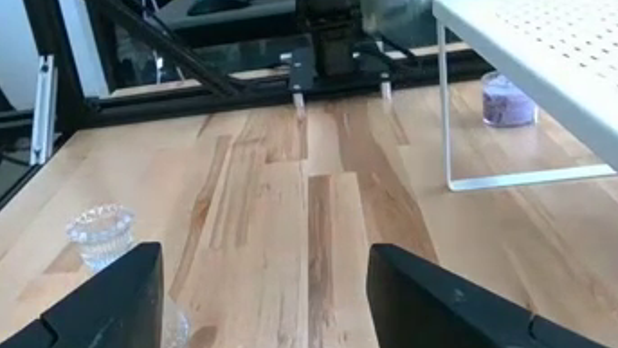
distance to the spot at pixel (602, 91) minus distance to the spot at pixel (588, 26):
-8.4 cm
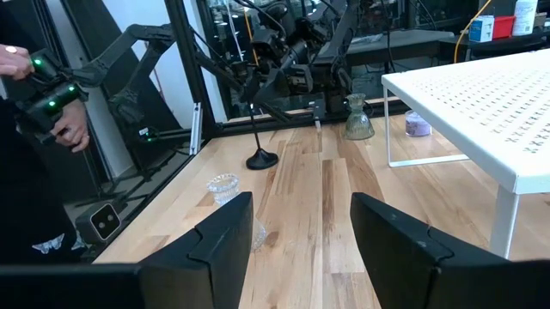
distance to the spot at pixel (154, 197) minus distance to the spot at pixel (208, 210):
8.7 cm
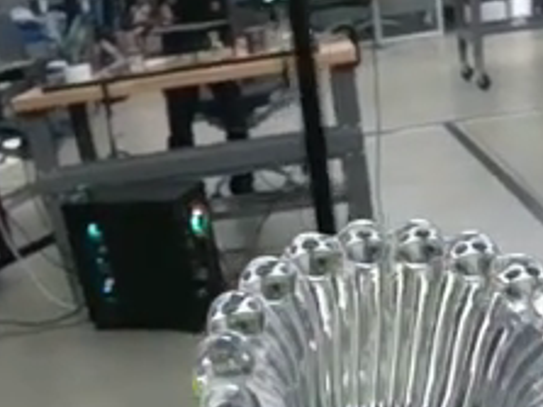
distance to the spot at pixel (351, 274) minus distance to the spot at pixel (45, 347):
-283.5 cm
